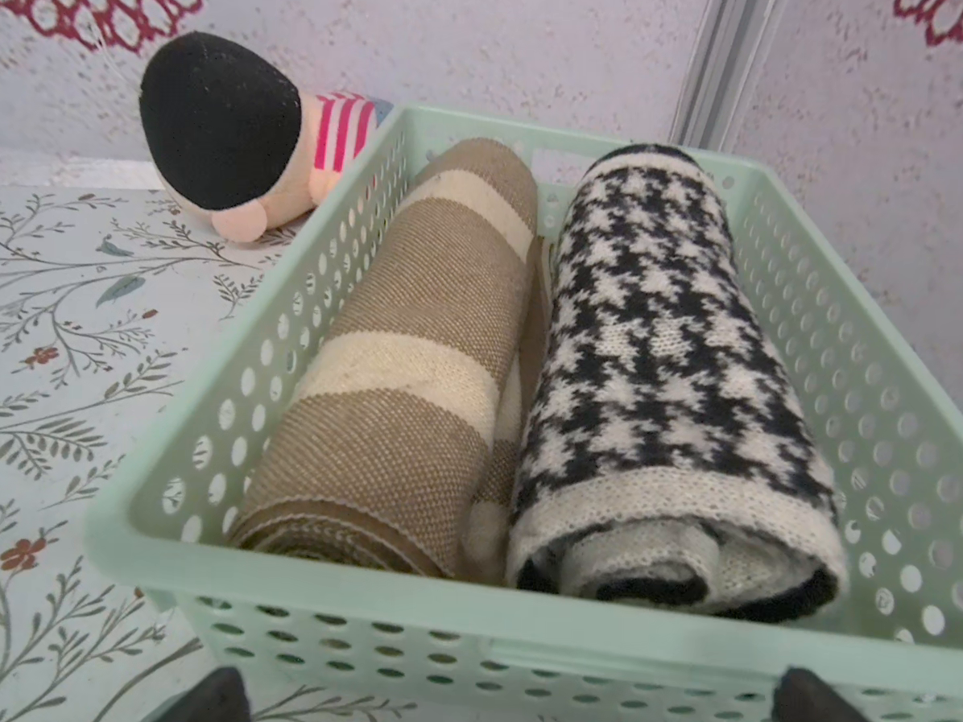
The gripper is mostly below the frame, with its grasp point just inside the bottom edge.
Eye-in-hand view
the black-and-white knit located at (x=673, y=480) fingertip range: 78 millimeters
